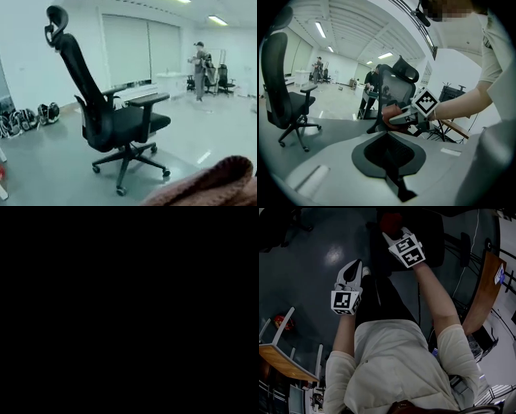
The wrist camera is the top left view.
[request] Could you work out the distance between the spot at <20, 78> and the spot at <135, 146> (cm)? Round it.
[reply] Just about 299 centimetres.
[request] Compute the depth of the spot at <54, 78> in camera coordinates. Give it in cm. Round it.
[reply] It's 334 centimetres away.
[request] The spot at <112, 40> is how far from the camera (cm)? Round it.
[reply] Estimated at 412 centimetres.
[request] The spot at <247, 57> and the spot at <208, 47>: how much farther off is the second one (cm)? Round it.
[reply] The spot at <208, 47> sits 105 centimetres further back.
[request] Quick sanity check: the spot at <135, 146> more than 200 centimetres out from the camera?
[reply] no
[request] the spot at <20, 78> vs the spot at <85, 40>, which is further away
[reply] The spot at <85, 40> is deeper.
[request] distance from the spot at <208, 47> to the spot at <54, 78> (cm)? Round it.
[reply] Around 546 centimetres, point to point.
